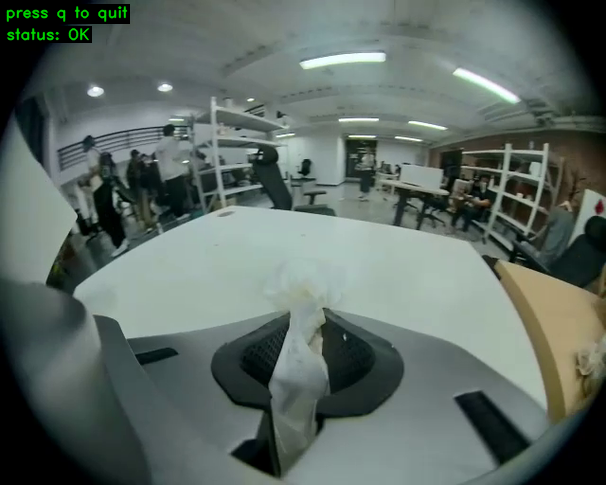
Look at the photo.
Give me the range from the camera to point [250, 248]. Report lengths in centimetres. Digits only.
24.5

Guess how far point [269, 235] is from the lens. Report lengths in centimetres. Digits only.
29.0

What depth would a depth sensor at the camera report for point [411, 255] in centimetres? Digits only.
21.5

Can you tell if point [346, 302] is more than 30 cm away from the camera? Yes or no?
No

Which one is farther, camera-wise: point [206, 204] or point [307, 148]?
point [307, 148]

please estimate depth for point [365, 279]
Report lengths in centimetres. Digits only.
17.3

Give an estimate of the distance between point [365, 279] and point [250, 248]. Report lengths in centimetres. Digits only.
19.4

